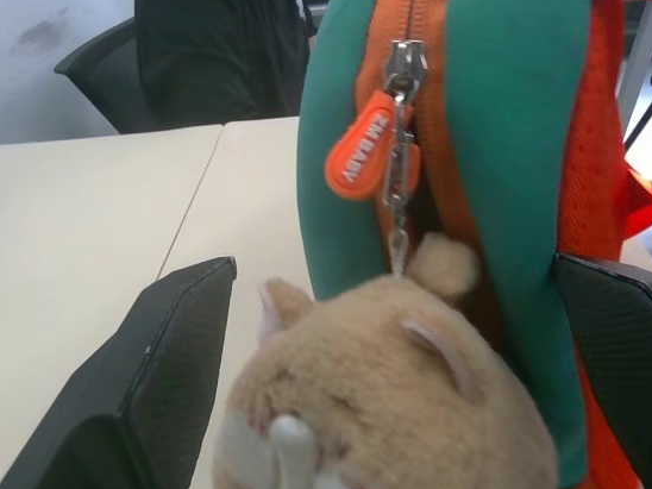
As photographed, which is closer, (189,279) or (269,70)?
(189,279)

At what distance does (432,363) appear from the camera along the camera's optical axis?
84mm

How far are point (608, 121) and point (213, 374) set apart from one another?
97mm

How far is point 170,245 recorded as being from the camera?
0.469 meters

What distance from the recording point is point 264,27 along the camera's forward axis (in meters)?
0.809

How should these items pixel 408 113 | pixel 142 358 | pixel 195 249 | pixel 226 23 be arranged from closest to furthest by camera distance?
pixel 142 358 < pixel 408 113 < pixel 195 249 < pixel 226 23

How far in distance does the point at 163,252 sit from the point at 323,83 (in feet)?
1.227

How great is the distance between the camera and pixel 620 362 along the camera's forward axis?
77 mm

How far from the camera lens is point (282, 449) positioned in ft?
0.266

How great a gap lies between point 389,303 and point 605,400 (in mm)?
42

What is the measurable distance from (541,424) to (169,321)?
0.075 m

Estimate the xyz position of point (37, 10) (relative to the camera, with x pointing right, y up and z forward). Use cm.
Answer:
(-53.2, 43.4, 86.0)

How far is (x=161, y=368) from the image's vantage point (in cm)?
6.6

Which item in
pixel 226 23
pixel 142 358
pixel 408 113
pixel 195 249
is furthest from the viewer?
pixel 226 23

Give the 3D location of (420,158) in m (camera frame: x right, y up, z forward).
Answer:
(0.021, 0.019, 0.104)

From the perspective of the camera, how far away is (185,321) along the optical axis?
7.6 centimetres

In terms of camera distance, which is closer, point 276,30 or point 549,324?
point 549,324

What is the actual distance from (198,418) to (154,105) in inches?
32.33

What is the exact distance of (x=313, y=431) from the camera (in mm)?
81

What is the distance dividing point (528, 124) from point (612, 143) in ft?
0.077

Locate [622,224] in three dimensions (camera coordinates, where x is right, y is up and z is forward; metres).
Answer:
(0.070, 0.005, 0.107)

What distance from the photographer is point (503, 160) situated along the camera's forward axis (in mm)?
95

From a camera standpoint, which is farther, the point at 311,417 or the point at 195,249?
the point at 195,249
